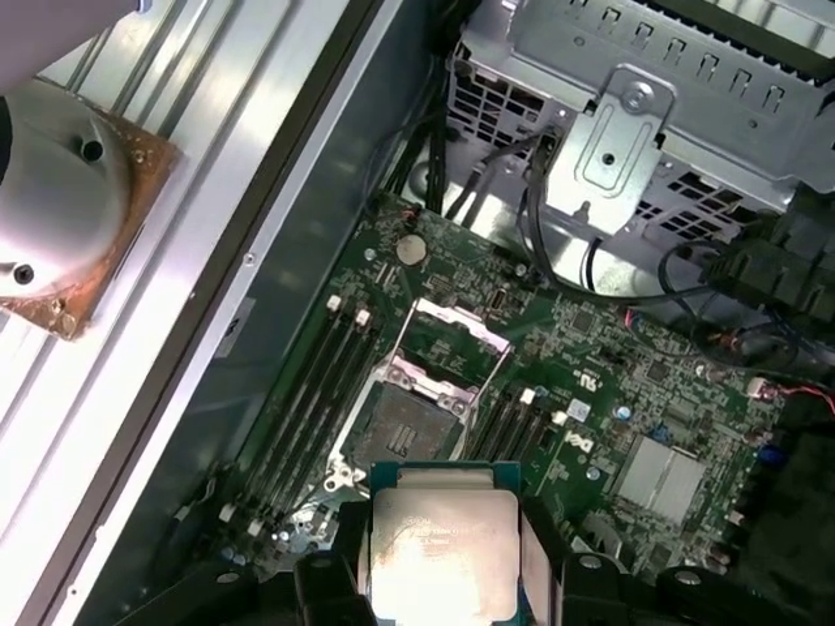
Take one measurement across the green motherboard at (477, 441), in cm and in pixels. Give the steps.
Actual size ≈ 30.1 cm
Edge pixels: (293, 350), (710, 556)
Size in the image = √((710 - 293)² + (556 - 350)²) = 465 px
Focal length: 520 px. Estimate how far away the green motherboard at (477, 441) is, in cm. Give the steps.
Distance from the camera = focal length · actual size / size in the image = 520 · 30.1 / 465 = 33.7 cm
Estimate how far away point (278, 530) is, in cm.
33.0
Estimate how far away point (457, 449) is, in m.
0.334
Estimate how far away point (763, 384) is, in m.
0.331
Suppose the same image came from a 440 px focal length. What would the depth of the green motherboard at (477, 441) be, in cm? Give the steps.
Distance from the camera = focal length · actual size / size in the image = 440 · 30.1 / 465 = 28.5 cm
